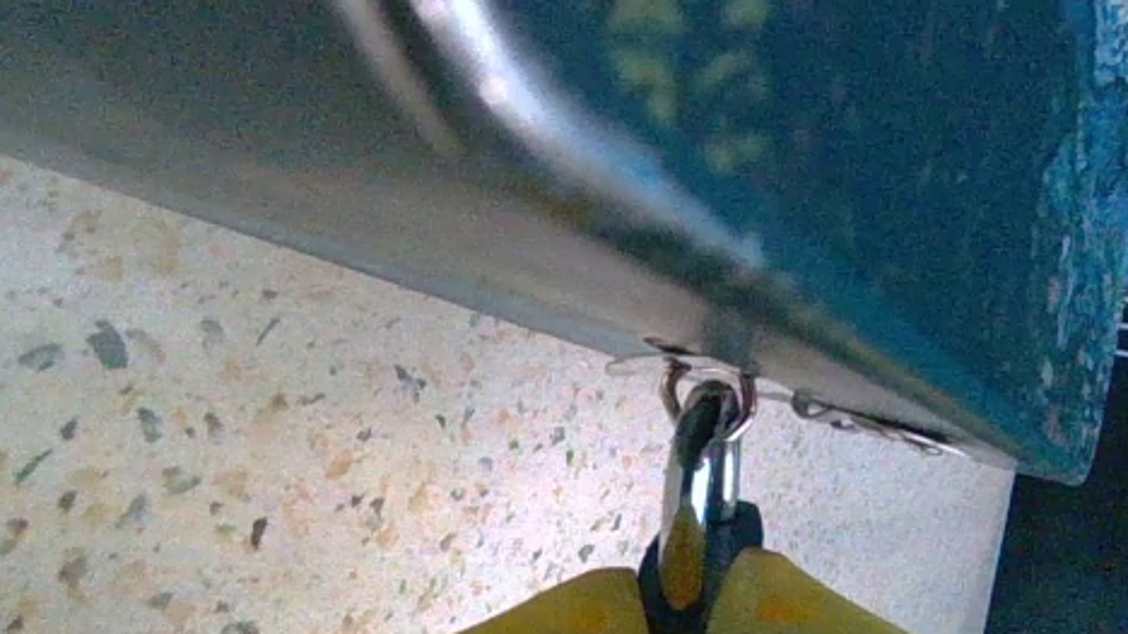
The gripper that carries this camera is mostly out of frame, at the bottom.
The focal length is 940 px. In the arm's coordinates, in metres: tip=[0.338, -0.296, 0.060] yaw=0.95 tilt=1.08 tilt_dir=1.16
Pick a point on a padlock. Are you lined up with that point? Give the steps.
Padlock: pixel (705, 505)
Where the gripper would land if lowered vertically: (339, 498)
Offset right in the image ≈ -0.001 m
Offset up in the image ≈ 0.015 m
Image right, in the arm's axes = (cos(yaw), sin(yaw)) = (cos(0.95), sin(0.95)) = (0.582, 0.813)
Image up, in the arm's axes = (-sin(yaw), cos(yaw)) = (-0.813, 0.582)
Move = offset right × image right + offset up × image up = -0.001 × (0.582, 0.813) + 0.015 × (-0.813, 0.582) = (-0.013, 0.008) m
Target = tip + move = (0.338, -0.296) + (-0.013, 0.008) = (0.325, -0.288) m
Length of the move = √((-0.013)² + 0.008²) = 0.015 m
Lined up (within 0.02 m)? 0.015 < 0.02, so yes
